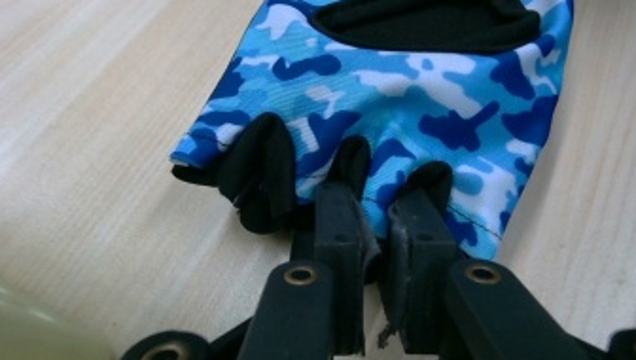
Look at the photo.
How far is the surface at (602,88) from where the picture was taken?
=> The depth is 0.131 m.
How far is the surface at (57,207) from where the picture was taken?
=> The depth is 0.134 m.
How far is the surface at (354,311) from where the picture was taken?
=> The depth is 0.071 m.
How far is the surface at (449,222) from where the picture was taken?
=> The depth is 0.093 m.
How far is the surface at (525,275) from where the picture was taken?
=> The depth is 0.107 m.
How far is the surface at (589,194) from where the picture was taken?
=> The depth is 0.115 m.
